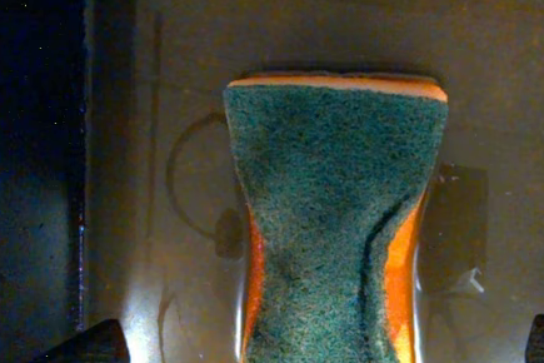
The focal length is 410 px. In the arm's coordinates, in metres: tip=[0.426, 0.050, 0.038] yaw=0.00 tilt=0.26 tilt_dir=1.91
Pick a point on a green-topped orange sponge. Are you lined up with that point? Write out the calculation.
Green-topped orange sponge: at (335, 240)
Spot straight below the gripper: (331, 310)
Offset right in the image ≈ 0.001 m
Offset up in the image ≈ 0.019 m
Image right, in the arm's axes = (cos(yaw), sin(yaw)) = (cos(0.00), sin(0.00)) = (1.000, 0.000)
Image up, in the arm's axes = (-sin(yaw), cos(yaw)) = (0.000, 1.000)
Move = offset right × image right + offset up × image up = 0.001 × (1.000, 0.000) + 0.019 × (0.000, 1.000) = (0.001, 0.019) m
Goal = tip + move = (0.426, 0.050) + (0.001, 0.019) = (0.427, 0.069) m
Distance to move = √(0.001² + 0.019²) = 0.019 m
Lined up (within 0.02 m)? 0.019 < 0.02, so yes
